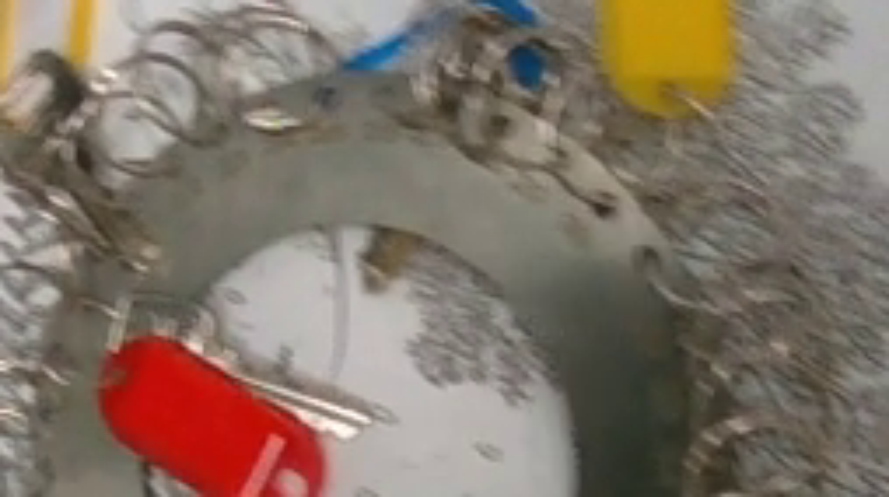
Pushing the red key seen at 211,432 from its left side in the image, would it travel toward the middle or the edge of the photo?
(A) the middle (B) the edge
A
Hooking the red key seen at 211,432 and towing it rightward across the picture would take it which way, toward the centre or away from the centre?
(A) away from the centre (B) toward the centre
B
